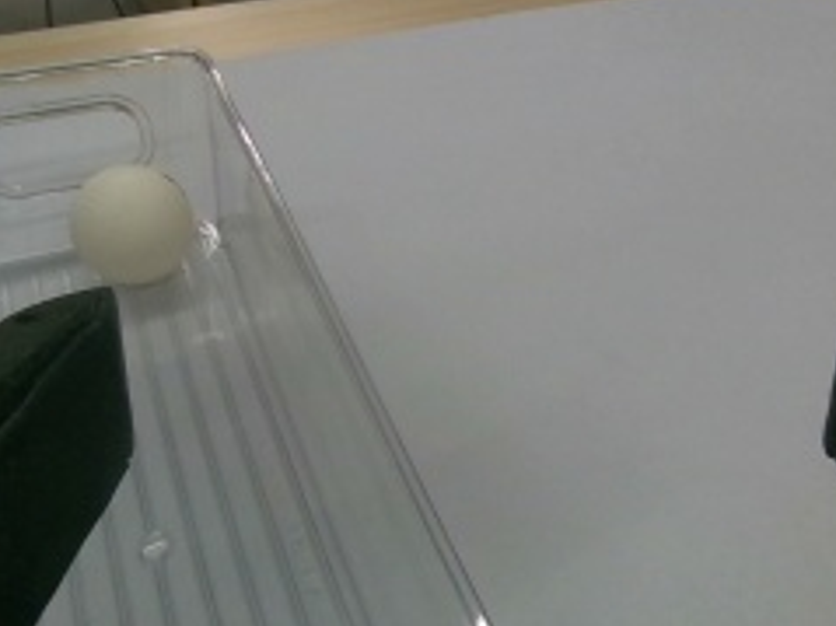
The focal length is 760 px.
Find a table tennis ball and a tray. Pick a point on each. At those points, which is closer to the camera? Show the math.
Table tennis ball: at (127, 215), depth ≈ 24.3 cm
Tray: at (267, 575), depth ≈ 19.4 cm
Depths: 19.4 < 24.3
Closer to the camera: tray
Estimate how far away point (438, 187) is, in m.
0.31
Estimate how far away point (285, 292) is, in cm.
26.4
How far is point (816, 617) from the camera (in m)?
0.20
